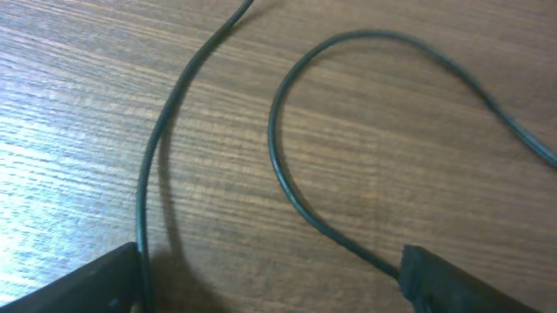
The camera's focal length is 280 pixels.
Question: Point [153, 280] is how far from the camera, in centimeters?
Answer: 9.9 centimeters.

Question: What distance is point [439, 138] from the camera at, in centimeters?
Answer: 13.5 centimeters.

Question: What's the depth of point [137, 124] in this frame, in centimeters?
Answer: 12.0 centimeters.

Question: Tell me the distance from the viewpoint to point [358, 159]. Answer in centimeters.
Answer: 12.6 centimeters.

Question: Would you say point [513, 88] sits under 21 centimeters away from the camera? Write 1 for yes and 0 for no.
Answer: 1

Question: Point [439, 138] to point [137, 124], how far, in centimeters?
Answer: 13.8 centimeters.

